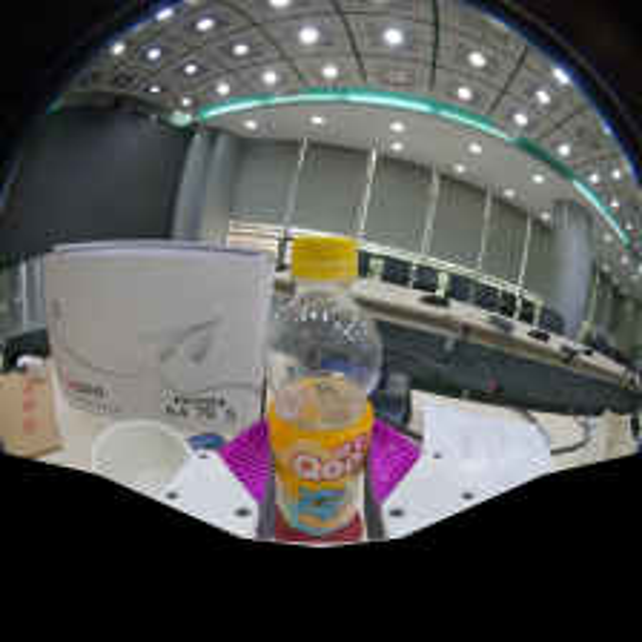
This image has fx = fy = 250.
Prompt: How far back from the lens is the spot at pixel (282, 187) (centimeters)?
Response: 445.7 cm.

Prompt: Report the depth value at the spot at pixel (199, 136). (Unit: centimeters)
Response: 312.2 cm.

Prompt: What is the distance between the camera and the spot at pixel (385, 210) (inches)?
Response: 175.8 in.

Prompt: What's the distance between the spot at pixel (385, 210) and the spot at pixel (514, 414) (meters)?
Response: 4.776 m.

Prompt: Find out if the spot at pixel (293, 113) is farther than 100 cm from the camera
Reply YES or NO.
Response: YES.

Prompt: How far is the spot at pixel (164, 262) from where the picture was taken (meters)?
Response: 0.189 m.

